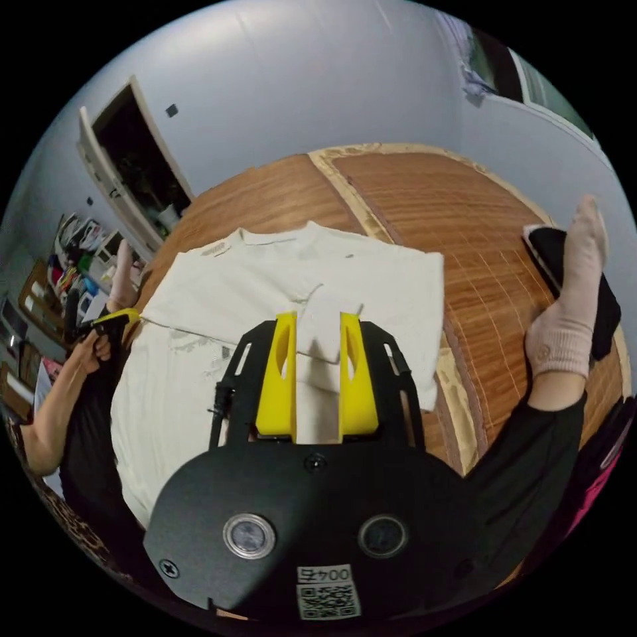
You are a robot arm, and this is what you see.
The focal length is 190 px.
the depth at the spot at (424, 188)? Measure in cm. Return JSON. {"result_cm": 46.9}
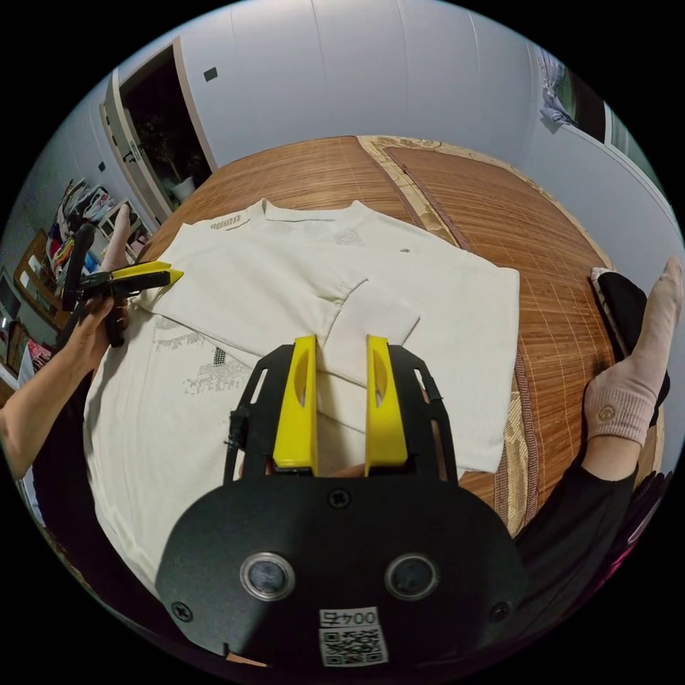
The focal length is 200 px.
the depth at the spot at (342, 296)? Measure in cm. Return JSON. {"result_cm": 23.8}
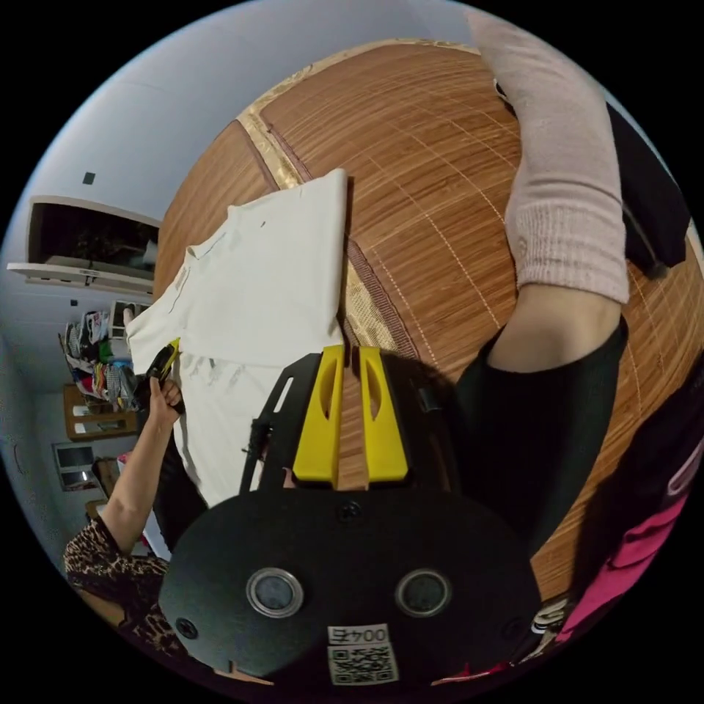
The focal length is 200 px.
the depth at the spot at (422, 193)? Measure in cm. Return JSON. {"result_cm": 19.2}
